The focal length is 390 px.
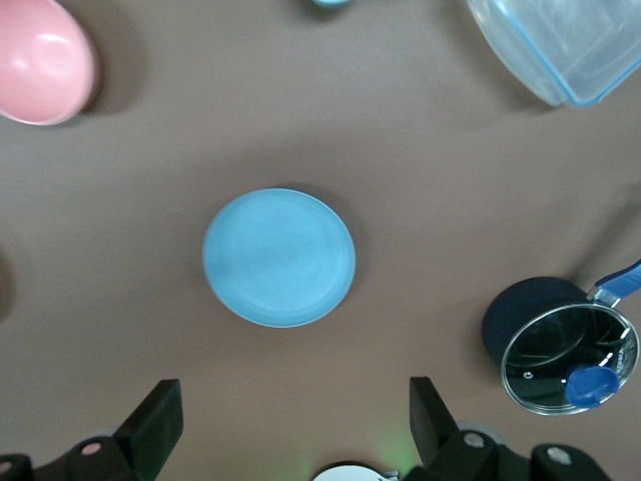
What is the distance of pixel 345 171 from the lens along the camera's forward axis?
49.5cm

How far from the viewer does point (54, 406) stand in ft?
2.07

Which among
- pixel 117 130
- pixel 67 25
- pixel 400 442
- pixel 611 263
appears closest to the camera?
pixel 67 25

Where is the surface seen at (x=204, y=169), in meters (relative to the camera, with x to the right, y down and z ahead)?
(-0.152, -0.093, 0.497)

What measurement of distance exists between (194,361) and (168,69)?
0.41 m

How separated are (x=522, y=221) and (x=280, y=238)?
32.4cm

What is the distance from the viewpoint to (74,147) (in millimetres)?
489

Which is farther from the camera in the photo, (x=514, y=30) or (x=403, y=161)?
(x=403, y=161)

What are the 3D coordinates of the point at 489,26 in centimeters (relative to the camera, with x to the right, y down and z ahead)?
(17.5, -22.6, 40.3)

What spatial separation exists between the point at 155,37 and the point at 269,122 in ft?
0.53

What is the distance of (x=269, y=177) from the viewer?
1.638 ft

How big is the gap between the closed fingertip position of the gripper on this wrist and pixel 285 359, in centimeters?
44.9

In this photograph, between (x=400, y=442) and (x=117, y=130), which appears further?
(x=400, y=442)

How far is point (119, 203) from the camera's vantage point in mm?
514

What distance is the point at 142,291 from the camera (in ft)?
1.83

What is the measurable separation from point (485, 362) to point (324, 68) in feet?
1.58

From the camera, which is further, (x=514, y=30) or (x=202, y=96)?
(x=202, y=96)

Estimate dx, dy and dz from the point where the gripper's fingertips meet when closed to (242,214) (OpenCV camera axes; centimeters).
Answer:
(-9.5, -9.6, 34.8)

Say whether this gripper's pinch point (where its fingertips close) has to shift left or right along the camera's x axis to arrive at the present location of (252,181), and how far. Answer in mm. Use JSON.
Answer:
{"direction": "left", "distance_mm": 80}

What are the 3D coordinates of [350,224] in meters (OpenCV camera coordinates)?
(0.036, -0.023, 0.520)

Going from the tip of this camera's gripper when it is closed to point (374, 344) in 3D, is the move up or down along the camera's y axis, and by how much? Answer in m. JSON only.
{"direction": "down", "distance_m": 0.094}

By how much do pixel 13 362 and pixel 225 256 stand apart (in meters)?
0.40

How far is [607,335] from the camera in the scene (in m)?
0.51

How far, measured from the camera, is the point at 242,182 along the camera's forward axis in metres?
0.50

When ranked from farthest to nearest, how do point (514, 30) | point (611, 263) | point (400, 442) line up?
point (400, 442), point (611, 263), point (514, 30)

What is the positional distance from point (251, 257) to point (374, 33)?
31.6 cm

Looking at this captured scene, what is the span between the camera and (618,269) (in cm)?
53.9
